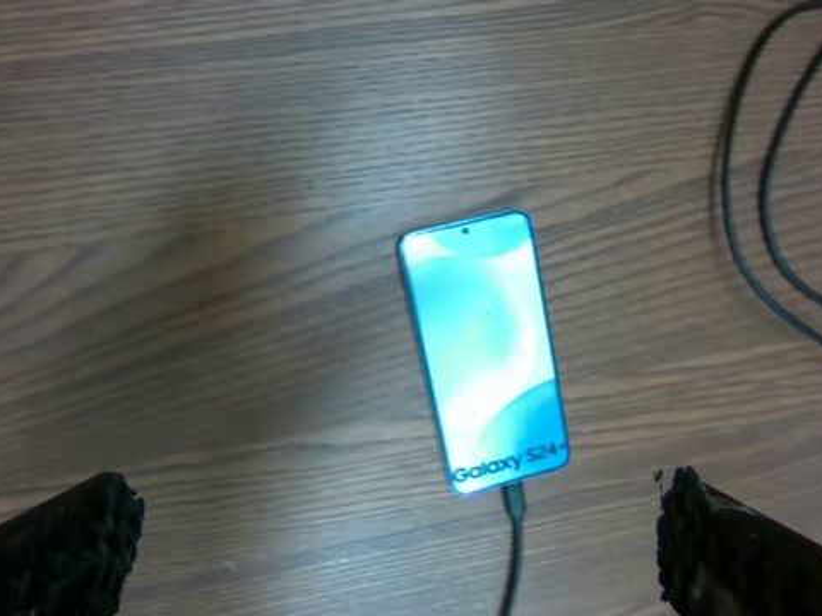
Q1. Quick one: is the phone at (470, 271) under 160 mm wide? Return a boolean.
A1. true

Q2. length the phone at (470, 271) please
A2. 158 mm

